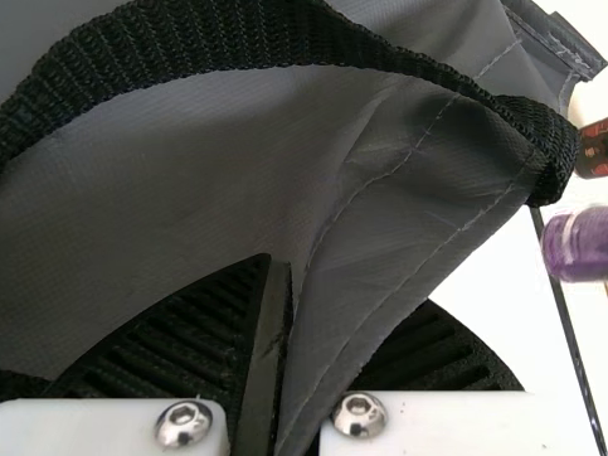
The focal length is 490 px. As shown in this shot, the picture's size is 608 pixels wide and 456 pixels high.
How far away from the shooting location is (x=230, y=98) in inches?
8.47

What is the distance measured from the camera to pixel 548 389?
0.464m

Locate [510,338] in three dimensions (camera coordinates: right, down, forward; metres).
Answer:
(0.195, 0.104, 0.451)

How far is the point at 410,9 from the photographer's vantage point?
0.266m

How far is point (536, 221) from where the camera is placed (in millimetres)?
492

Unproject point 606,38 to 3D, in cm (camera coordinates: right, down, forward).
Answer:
(39.6, -24.9, 61.4)

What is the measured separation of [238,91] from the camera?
0.711 ft

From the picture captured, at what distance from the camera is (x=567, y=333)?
49.1 cm

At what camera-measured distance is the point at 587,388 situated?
0.495m

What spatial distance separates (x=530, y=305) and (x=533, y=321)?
16 mm

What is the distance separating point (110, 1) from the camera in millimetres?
222

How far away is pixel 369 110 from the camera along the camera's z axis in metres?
0.239

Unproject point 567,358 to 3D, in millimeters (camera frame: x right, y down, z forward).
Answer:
(270, 133, 485)
